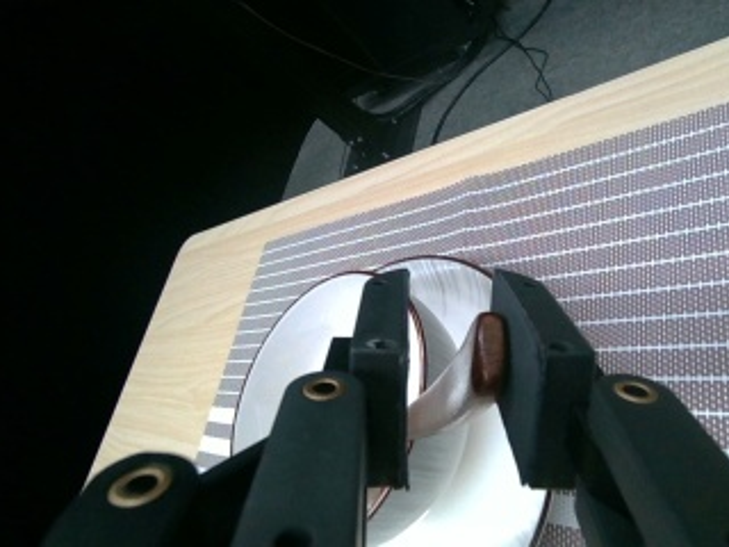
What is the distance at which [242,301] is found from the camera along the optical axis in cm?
44.8

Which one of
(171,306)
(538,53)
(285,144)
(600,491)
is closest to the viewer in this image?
(600,491)

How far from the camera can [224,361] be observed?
426 millimetres

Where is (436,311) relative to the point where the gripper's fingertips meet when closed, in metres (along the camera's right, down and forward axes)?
(0.022, 0.014, 0.156)

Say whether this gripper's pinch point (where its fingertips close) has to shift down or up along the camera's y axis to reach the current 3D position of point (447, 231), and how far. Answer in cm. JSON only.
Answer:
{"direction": "up", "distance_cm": 3.3}

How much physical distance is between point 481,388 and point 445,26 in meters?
1.58

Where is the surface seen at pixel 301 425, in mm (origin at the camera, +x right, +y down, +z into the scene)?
(-8, 19, 63)

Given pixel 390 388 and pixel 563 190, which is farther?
pixel 563 190

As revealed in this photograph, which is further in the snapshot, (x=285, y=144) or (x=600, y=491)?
(x=285, y=144)

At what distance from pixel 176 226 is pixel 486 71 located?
3.142 ft

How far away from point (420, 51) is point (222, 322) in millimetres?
1350

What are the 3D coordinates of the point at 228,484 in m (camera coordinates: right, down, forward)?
(-0.017, 0.027, 0.065)

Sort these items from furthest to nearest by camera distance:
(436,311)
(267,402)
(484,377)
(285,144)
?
(285,144) > (436,311) > (267,402) > (484,377)

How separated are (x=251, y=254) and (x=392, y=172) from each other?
17.3 cm

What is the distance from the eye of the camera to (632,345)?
19.8cm

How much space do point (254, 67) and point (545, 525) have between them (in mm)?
1441

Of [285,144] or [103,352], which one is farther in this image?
[285,144]

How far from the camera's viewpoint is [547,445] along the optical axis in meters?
0.07

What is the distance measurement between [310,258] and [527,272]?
0.20 m

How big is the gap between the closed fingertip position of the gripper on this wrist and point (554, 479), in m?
0.05

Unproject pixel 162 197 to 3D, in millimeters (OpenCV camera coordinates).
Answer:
(-476, -181, 1208)

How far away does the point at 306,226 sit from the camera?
16.75 inches

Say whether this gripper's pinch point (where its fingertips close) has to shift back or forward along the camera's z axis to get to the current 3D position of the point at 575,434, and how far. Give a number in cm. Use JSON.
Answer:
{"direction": "back", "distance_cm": 3.9}

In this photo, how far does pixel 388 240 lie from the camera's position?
340 mm

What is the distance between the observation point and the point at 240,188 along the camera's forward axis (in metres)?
1.39

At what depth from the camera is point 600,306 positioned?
215mm

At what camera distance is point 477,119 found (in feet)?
4.46
